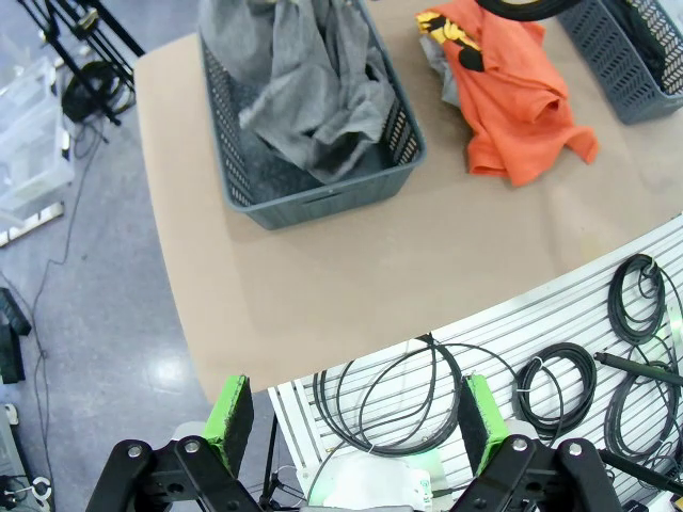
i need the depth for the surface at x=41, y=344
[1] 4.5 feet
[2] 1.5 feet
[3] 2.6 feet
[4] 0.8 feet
1
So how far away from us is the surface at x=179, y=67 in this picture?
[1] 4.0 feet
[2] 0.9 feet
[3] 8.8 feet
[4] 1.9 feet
4
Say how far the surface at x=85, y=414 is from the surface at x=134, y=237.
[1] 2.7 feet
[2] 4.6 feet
1
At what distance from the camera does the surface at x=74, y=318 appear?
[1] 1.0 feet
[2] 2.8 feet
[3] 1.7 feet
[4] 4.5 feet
4
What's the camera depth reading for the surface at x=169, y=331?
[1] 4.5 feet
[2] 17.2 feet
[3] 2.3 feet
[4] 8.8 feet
1
